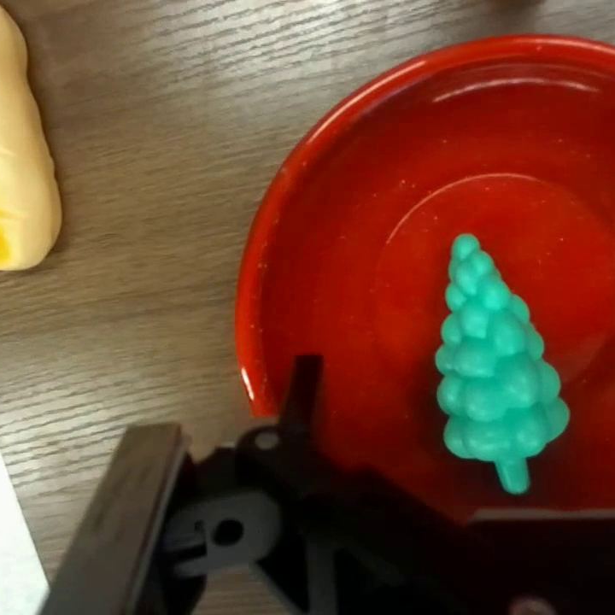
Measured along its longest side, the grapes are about 0.093 m.
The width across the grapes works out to 0.037 m.
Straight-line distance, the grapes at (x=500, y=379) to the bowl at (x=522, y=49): 0.103 m.
